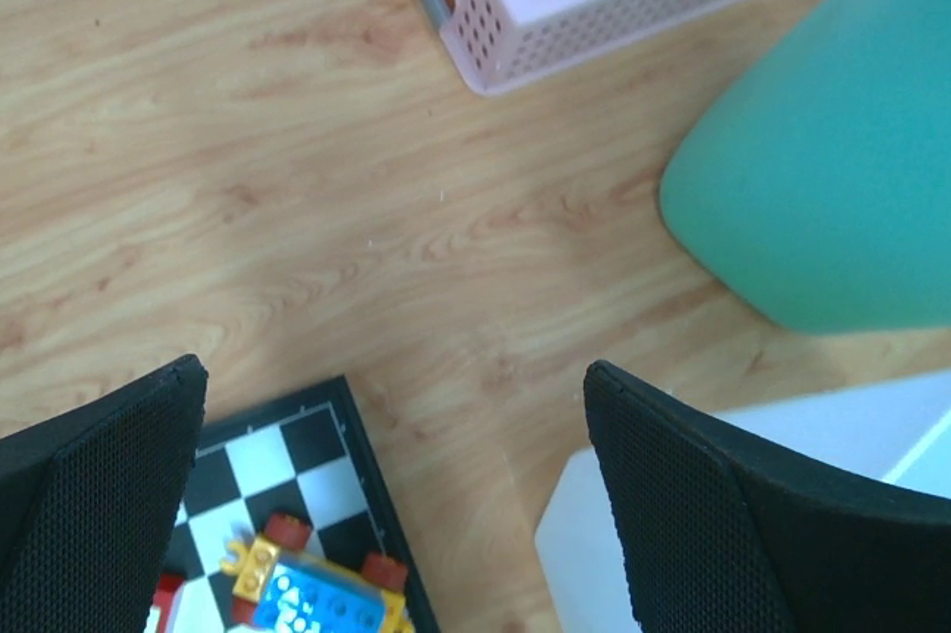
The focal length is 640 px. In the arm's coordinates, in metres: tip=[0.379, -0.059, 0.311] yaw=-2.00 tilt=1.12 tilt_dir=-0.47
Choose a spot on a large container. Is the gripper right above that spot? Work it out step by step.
Large container: pixel (835, 181)
Where the gripper would land: (361, 416)
Error right in the image ≈ 0.236 m
Error up in the image ≈ 0.116 m
Image right, in the arm's axes = (cos(yaw), sin(yaw)) = (cos(-2.00), sin(-2.00)) = (-0.416, -0.909)
Image up, in the arm's axes = (-sin(yaw), cos(yaw)) = (0.909, -0.416)
Move = error right · image right + error up · image up = 0.236 · (-0.416, -0.909) + 0.116 · (0.909, -0.416) = (0.007, -0.263) m
Target = tip + move = (0.379, -0.059) + (0.007, -0.263) = (0.386, -0.322) m
Length of the move = √(0.007² + (-0.263)²) = 0.263 m
Lined up (within 0.02 m)? 0.263 ≥ 0.02, so no
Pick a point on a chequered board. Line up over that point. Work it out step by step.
Chequered board: pixel (285, 460)
Where the gripper would land: (361, 416)
Error right in the image ≈ -0.047 m
Error up in the image ≈ -0.029 m
Image right, in the arm's axes = (cos(yaw), sin(yaw)) = (cos(-2.00), sin(-2.00)) = (-0.416, -0.909)
Image up, in the arm's axes = (-sin(yaw), cos(yaw)) = (0.909, -0.416)
Move = error right · image right + error up · image up = -0.047 · (-0.416, -0.909) + (-0.029) · (0.909, -0.416) = (-0.007, 0.055) m
Target = tip + move = (0.379, -0.059) + (-0.007, 0.055) = (0.372, -0.004) m
Length of the move = √((-0.007)² + 0.055²) = 0.055 m
Lined up before the move (within 0.02 m)? 0.055 ≥ 0.02, so no
